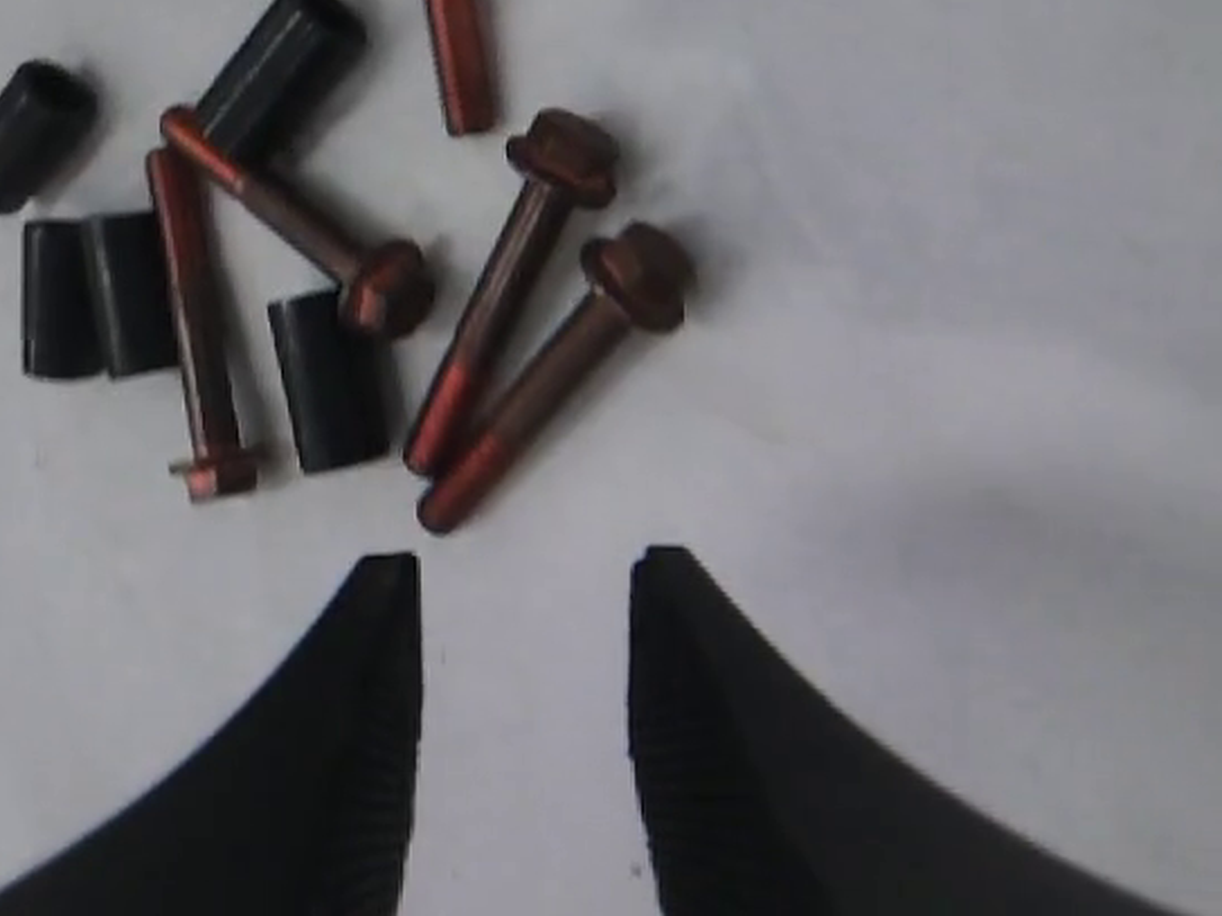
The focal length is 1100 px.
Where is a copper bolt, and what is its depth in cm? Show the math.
Position in the image: (223, 467)
Endpoints: (151, 153), (220, 495)
Span in the image = √((220 - 151)² + (495 - 153)²) = 349 px
Actual span ≈ 7.0 cm
Distance = focal length × actual span / span in the image = 1100 × 7.0 / 349 = 22.1 cm
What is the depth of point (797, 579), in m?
0.178
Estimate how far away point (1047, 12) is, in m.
0.153
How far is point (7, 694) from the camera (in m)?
0.273
